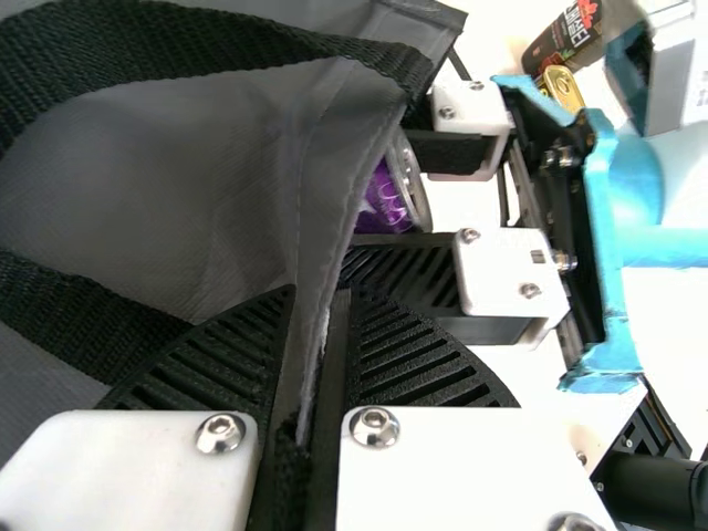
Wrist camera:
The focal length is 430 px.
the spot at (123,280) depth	8.2 inches
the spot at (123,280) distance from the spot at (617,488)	18.6 inches
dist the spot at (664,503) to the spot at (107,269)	18.3 inches
